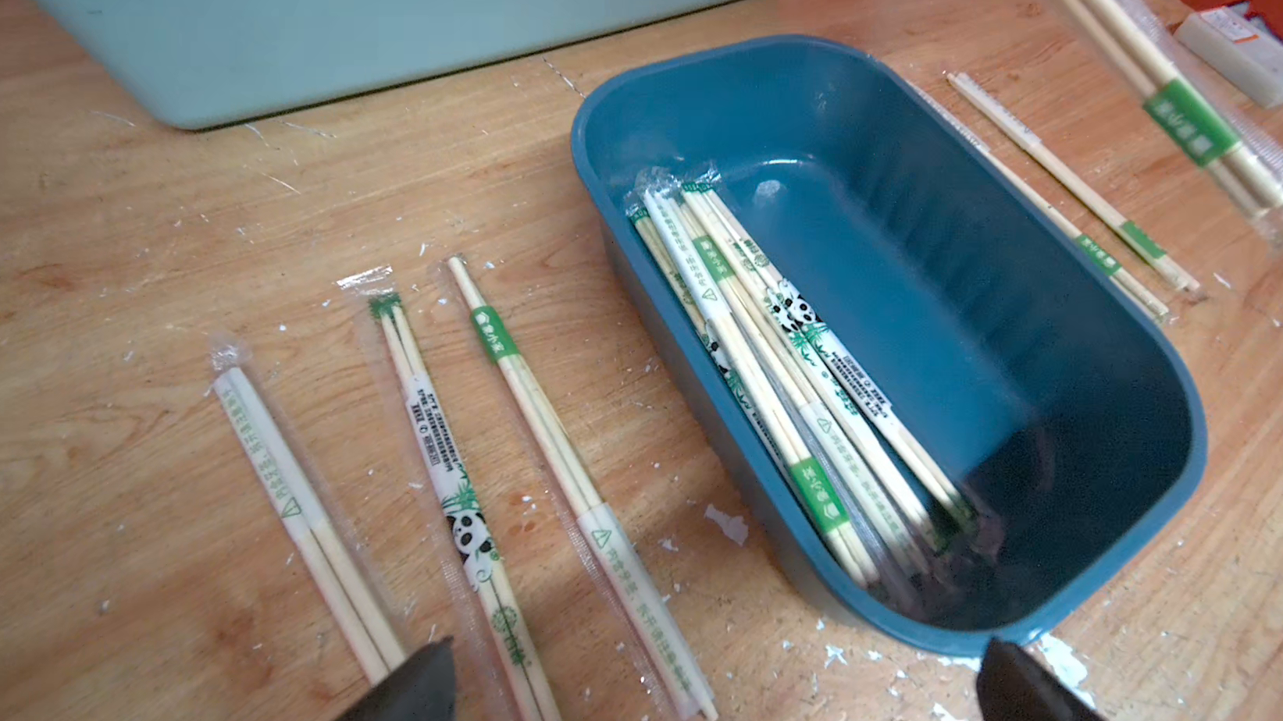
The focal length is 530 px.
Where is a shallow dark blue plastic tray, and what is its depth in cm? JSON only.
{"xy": [1034, 379], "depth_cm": 23.9}
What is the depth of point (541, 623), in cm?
18.2
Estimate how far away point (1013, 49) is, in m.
0.399
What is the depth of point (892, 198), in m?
0.272
